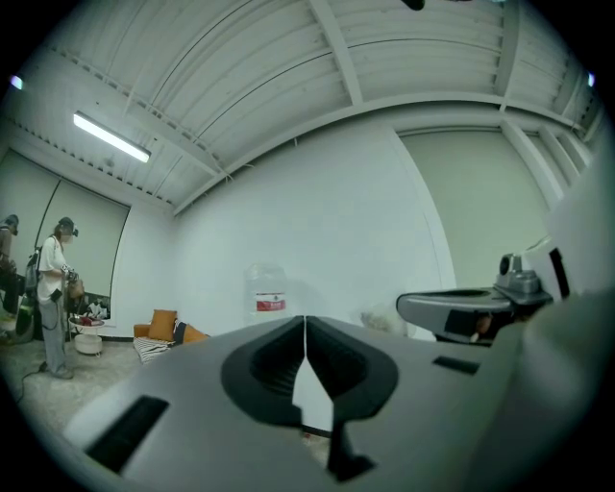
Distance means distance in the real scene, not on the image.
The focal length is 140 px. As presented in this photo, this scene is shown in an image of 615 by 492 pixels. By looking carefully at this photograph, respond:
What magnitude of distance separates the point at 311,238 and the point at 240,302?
848mm

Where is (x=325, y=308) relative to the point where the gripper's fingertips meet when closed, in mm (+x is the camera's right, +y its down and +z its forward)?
(103, 345, 763)

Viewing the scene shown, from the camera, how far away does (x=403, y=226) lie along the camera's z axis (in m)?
0.813

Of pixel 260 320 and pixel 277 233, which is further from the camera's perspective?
pixel 277 233

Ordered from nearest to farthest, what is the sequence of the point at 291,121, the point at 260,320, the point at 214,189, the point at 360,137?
1. the point at 260,320
2. the point at 360,137
3. the point at 291,121
4. the point at 214,189

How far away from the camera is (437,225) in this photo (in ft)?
2.362

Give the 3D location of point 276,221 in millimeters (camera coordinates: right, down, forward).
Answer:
(-276, -219, 1247)

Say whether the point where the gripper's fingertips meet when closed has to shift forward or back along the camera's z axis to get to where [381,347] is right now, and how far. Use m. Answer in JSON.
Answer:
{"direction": "back", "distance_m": 0.055}

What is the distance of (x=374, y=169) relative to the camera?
3.260ft

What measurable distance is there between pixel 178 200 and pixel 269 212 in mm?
2599

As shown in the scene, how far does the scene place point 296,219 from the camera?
1.159m

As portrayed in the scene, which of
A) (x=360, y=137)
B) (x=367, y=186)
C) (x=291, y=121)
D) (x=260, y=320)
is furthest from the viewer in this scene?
(x=291, y=121)

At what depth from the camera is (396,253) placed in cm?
79.1

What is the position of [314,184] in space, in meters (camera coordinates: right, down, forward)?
(0.060, -0.526, 1.184)

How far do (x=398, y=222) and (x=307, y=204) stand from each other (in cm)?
68.7

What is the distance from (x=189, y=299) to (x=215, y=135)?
212.7 centimetres

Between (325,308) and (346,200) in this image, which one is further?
(346,200)

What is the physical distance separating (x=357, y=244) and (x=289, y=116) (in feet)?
5.009

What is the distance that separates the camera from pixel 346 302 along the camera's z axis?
2.737 ft

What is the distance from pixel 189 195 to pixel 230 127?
60.54 inches

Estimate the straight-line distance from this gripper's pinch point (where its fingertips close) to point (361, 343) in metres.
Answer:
0.053

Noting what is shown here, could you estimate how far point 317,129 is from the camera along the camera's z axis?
4.623 feet

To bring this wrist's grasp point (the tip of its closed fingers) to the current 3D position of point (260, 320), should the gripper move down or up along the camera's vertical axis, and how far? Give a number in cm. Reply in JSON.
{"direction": "down", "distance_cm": 35.7}

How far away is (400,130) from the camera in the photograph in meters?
1.083

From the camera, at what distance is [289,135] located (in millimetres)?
1315

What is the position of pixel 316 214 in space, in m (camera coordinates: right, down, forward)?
(0.069, -0.242, 1.093)
